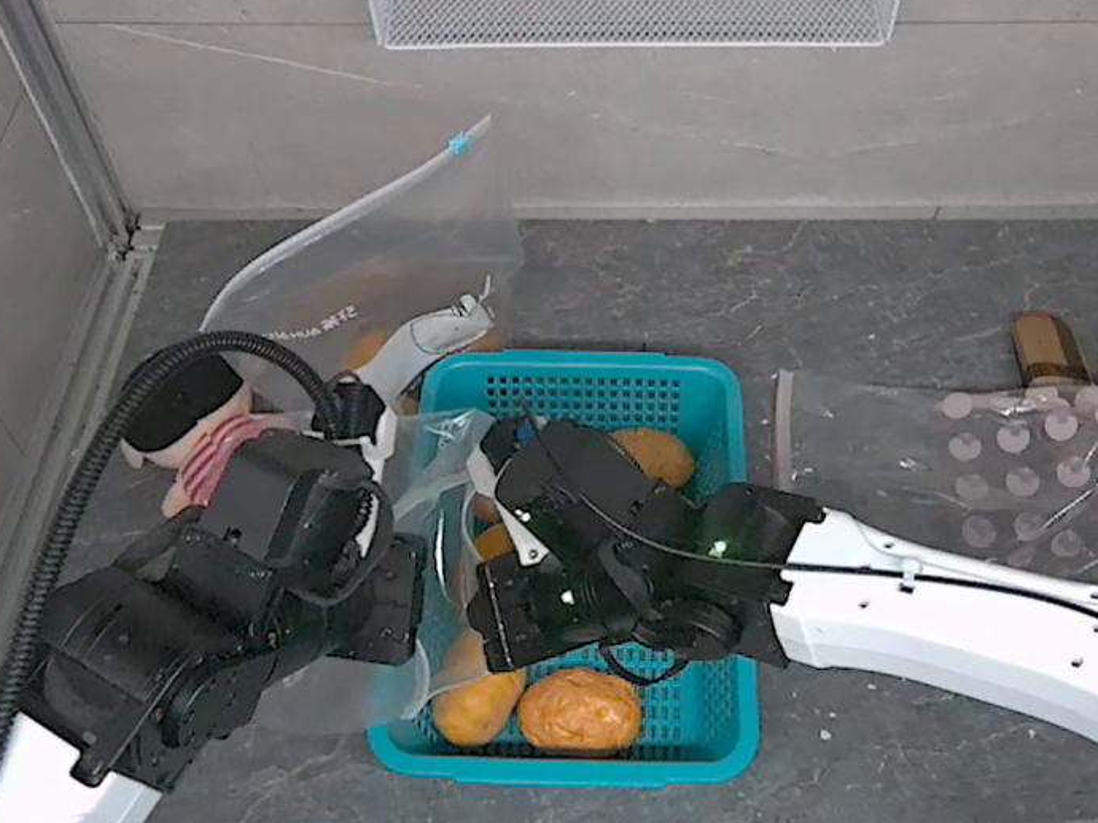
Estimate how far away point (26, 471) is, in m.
1.095
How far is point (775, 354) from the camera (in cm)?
112.5
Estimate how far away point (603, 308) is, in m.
1.163
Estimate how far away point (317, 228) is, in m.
0.815
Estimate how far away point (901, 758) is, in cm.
87.6
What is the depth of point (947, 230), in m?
1.221
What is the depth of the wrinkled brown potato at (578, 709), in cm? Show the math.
True size ≈ 9.3 cm
Endpoints: (514, 709), (642, 709)
Apparent size = 642 - 514 = 128 px
Focal length ≈ 1160 px
Depth = focal length · true size / apparent size = 1160 · 9.3 / 128 = 84.3 cm
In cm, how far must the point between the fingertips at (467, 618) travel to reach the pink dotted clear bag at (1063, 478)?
50.2
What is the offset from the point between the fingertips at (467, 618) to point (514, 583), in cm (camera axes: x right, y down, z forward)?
4.0, -4.3, -8.5
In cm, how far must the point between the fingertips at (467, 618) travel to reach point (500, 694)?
11.0
